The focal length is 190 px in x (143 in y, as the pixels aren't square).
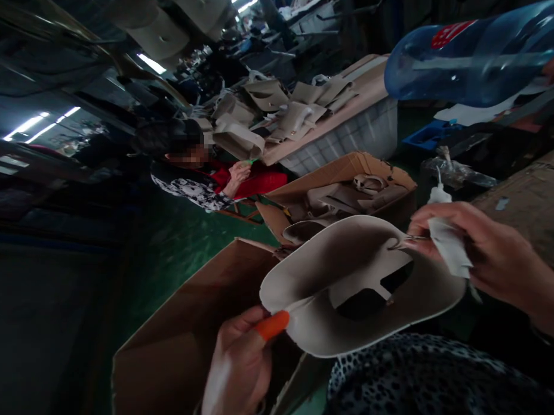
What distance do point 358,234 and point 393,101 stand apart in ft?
3.187

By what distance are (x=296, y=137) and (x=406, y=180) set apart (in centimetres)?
54.5

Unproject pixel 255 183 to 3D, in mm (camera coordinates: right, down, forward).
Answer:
(-115, -181, 1081)

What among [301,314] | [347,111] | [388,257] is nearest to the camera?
[301,314]

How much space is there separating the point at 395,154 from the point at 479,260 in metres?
1.302

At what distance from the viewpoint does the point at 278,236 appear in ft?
2.746

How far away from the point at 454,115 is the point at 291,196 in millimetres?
1164

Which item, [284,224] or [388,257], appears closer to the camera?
[388,257]

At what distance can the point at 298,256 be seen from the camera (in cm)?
25.9

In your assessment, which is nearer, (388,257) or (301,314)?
(301,314)

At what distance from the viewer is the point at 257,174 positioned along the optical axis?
1053 mm

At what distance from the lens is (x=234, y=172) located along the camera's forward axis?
0.853 metres

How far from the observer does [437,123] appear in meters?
0.940

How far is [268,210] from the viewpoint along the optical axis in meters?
1.063

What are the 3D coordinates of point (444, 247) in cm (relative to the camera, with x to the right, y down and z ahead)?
(15.2, 4.9, 14.9)

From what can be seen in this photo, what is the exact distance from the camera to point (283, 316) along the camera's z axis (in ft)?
0.733

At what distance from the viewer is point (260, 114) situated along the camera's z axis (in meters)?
1.436

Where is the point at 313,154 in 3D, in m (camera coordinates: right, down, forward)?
(0.187, -0.363, 0.931)

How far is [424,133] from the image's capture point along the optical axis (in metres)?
1.007

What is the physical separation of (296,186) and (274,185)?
12.8cm

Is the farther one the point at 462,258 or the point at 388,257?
the point at 388,257

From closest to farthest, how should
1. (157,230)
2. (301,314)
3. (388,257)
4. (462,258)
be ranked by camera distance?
(462,258), (301,314), (388,257), (157,230)

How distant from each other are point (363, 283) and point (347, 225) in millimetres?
202
